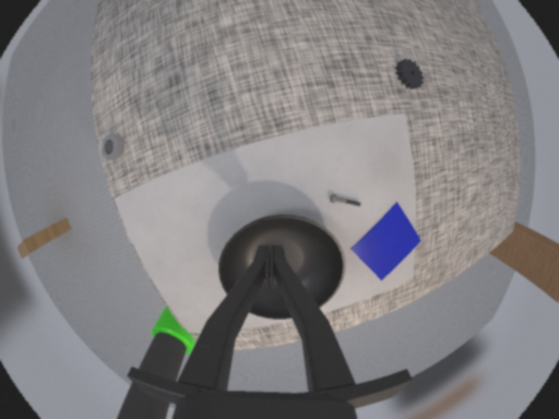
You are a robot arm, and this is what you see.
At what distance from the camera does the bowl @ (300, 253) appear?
248 millimeters
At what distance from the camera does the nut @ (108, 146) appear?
190 millimeters
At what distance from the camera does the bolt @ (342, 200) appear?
226 millimeters
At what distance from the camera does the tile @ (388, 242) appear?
253 millimeters
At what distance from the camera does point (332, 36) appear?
173 millimeters
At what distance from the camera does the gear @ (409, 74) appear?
176 millimeters
